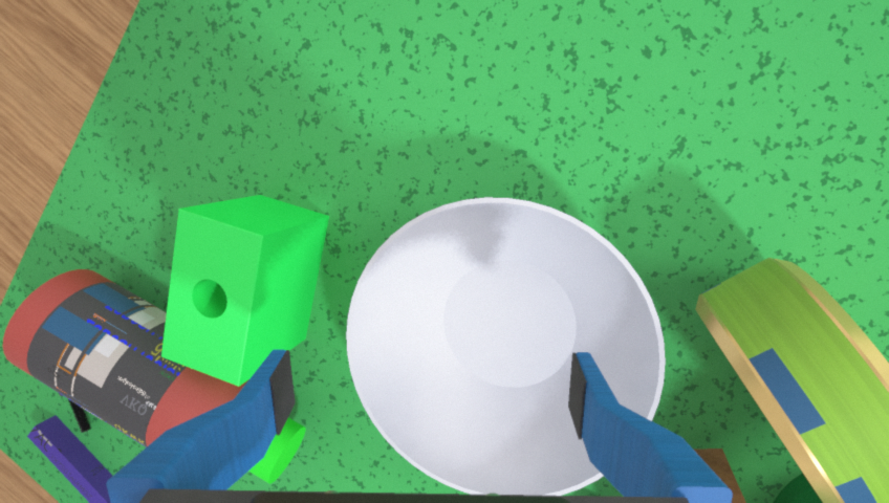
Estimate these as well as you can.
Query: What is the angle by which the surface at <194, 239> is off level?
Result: 0 deg
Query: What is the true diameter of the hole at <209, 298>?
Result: 0.7 in
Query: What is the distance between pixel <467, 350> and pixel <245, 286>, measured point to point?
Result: 4.2 in
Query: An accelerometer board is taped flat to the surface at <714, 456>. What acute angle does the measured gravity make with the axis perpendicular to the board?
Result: 90 deg
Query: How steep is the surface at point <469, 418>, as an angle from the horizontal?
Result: 45 deg
